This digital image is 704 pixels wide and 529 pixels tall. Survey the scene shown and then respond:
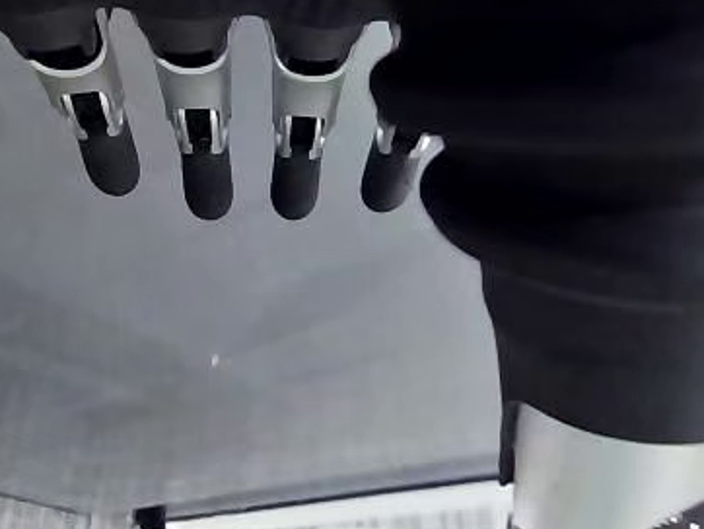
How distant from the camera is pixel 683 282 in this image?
7.1 cm

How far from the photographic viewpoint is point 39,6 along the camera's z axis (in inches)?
3.08

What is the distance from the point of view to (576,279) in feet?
0.247

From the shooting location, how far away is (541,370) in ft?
0.317

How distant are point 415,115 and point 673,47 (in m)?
0.028

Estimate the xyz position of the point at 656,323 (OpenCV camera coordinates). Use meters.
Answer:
(0.039, 0.008, 0.078)

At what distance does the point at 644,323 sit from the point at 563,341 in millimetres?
13

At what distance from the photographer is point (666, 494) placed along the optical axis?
0.338 feet

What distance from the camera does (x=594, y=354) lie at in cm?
8.7

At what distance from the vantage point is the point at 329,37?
90 mm

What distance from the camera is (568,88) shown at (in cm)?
6.0

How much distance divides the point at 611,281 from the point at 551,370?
0.026 metres

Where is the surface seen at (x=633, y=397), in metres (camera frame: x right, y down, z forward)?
(0.042, 0.020, 0.089)

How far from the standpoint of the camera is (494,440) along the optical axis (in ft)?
1.530

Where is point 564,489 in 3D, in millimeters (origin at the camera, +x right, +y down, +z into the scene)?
(41, 44, 115)
